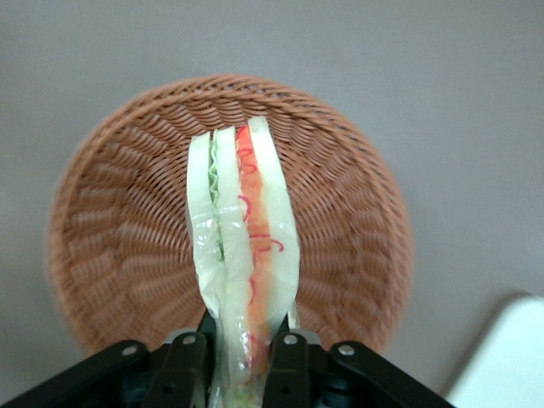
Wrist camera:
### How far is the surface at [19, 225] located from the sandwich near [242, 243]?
Straight line: 28.9 centimeters.

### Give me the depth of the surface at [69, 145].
About 30.4 centimeters from the camera.

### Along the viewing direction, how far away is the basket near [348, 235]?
I'd estimate 30.0 centimeters.

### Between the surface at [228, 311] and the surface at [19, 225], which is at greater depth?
The surface at [19, 225] is further.

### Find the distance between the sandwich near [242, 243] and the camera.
Roughly 14.3 centimeters from the viewpoint.

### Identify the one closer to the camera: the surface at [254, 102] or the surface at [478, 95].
The surface at [254, 102] is closest.

